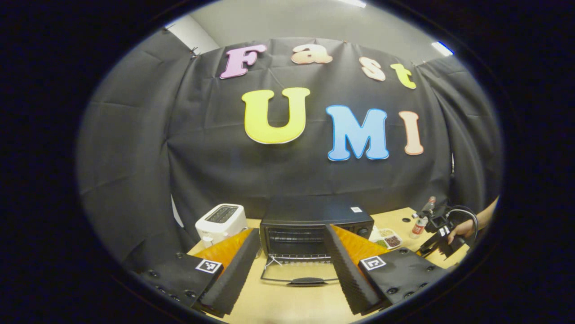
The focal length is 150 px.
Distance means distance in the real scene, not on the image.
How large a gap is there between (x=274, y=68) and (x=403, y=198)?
1.195m

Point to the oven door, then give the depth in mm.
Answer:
(298, 269), 362 mm

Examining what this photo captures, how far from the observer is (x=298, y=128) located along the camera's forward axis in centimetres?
67.2

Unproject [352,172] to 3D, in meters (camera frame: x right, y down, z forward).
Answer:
(0.337, 0.043, 0.692)

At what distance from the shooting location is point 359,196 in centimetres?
70.4

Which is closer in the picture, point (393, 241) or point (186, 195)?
point (393, 241)

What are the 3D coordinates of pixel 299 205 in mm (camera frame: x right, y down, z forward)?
(44, 168, 511)

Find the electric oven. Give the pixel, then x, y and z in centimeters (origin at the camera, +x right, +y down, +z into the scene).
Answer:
(314,224), at (7.7, 19.4, 37.7)

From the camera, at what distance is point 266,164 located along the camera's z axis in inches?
27.82

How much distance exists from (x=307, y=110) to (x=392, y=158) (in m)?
0.566

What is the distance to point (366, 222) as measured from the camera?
35.9cm

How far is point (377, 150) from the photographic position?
26.26 inches

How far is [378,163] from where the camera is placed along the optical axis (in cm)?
67.3

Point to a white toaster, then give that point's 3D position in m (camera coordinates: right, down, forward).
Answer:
[220,221], at (-0.243, 0.229, 0.444)

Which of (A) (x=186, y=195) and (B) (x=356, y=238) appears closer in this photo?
(B) (x=356, y=238)

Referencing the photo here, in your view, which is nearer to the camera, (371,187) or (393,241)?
(393,241)

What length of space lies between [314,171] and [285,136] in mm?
243

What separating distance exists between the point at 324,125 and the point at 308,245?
24.17 inches

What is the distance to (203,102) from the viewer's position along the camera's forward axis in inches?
26.42

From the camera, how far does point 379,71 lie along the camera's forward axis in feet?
1.959

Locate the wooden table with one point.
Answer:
[287,306]
